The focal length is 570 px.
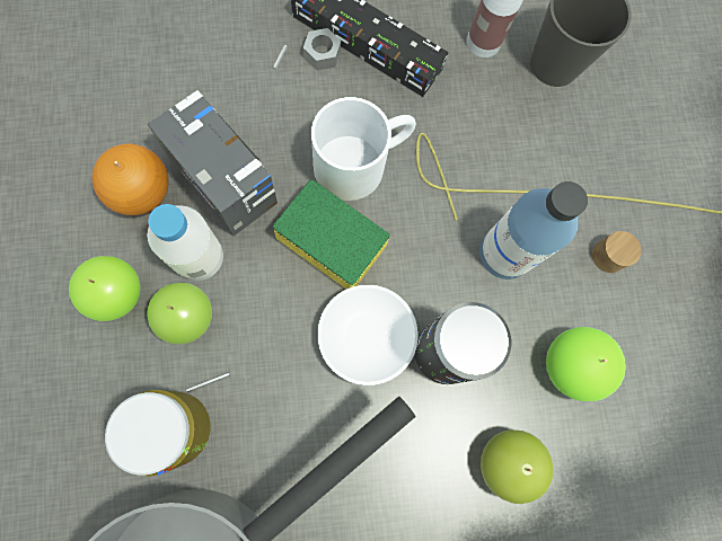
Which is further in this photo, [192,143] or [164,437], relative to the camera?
[192,143]

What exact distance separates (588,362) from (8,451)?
1.848 feet

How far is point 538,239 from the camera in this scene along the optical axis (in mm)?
495

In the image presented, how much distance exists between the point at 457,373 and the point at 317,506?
0.206m

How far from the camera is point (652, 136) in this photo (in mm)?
668

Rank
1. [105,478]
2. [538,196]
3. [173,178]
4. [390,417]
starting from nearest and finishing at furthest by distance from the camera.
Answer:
[390,417]
[538,196]
[105,478]
[173,178]

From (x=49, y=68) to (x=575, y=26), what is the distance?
608 mm

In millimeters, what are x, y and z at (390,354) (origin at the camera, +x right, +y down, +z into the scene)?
(31, 87, 585)

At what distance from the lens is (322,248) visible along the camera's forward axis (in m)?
0.571

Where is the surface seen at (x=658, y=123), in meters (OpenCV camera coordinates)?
(0.353, -0.175, 0.672)

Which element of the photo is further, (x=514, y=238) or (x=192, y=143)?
(x=192, y=143)

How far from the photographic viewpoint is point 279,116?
647 mm

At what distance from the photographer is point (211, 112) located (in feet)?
1.831

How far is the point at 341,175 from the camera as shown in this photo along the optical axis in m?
0.562

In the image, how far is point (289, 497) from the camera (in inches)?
18.05

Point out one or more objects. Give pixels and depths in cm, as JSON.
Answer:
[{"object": "nut", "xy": [322, 41], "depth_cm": 66.2}, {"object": "sponge", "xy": [331, 234], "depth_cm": 57.5}, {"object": "can", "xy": [464, 345], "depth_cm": 47.4}, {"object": "bottle", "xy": [184, 241], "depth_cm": 50.4}]

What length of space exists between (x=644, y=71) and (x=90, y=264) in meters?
0.664

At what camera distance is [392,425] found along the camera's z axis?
456 millimetres
